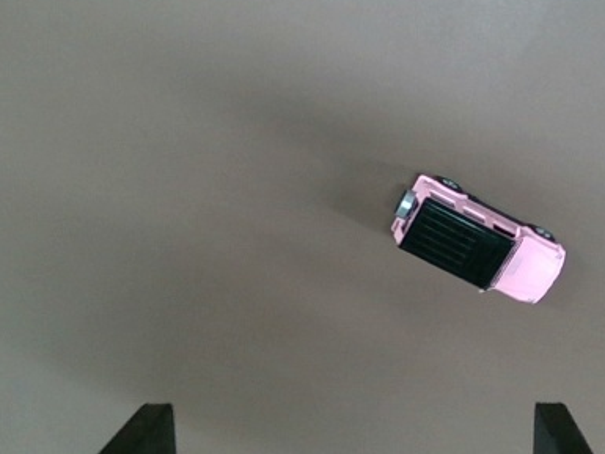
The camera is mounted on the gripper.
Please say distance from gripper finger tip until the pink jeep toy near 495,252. 0.271 meters
